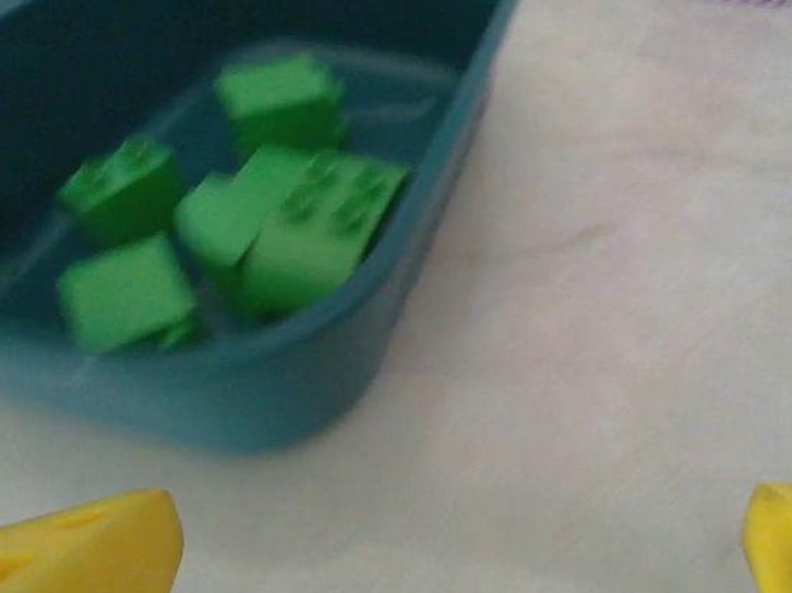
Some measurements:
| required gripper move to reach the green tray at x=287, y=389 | left: 3.8 cm, up: 0.0 cm, forward: 3.6 cm |
